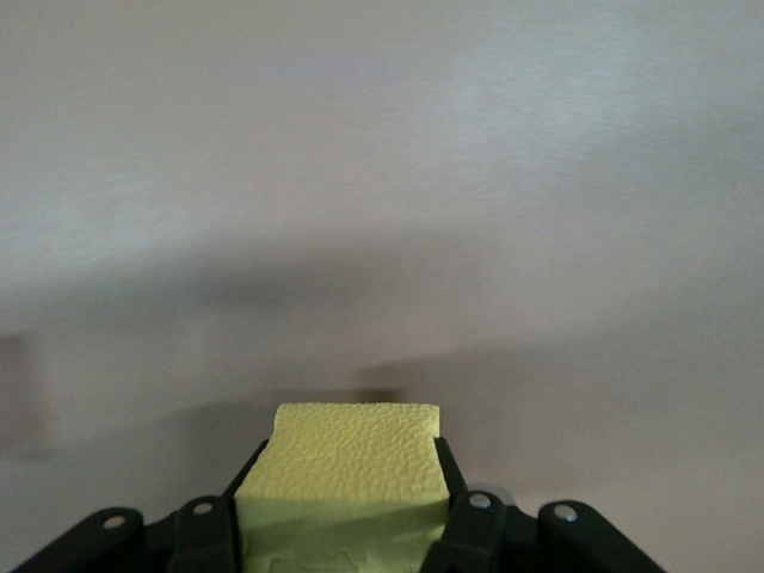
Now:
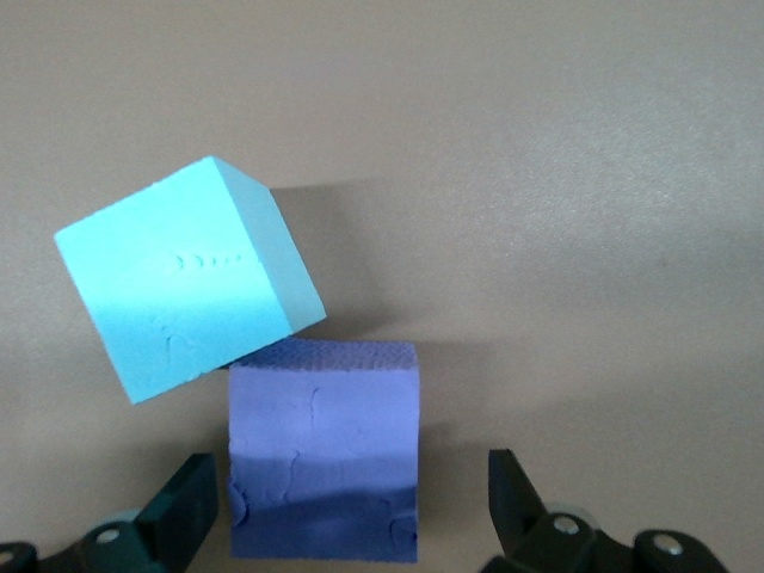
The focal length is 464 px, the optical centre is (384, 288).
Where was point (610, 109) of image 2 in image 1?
[81, 95]
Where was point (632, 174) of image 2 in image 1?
[114, 162]
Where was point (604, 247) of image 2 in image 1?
[103, 235]
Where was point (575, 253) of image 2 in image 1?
[79, 242]
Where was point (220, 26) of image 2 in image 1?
out of view
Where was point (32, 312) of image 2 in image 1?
out of view
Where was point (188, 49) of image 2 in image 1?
out of view
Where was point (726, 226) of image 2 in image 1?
[209, 206]
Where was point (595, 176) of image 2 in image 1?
[80, 165]
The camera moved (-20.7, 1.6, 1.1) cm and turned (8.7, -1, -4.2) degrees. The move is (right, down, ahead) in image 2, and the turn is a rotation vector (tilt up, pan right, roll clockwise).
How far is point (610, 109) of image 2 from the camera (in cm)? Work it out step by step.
Match in image 1: (81, 95)
Lens distortion: small
Corrected for the turn = (81, 95) rotated by (-8.7, 1, 4.2) degrees = (119, 155)
Shift in x = 119 - 610 = -491 px
Pixels from centre = 119 - 384 = -265 px
Depth = (focal length * move right - pixels from centre * move ahead) / shift = (464 * (-20.7) - (-265) * 1.1) / (-491) = (-9604.8 - (-291.5)) / (-491) = -9313.3 / (-491) = 19.0 cm
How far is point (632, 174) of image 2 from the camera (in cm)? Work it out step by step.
Match in image 1: (114, 162)
Lens distortion: small
Corrected for the turn = (114, 162) rotated by (-8.7, 1, 4.2) degrees = (140, 218)
Shift in x = 140 - 632 = -492 px
Pixels from centre = 140 - 384 = -244 px
Depth = (focal length * move right - pixels from centre * move ahead) / shift = (464 * (-20.7) - (-244) * 1.1) / (-492) = (-9604.8 - (-268.4)) / (-492) = -9336.4 / (-492) = 19.0 cm
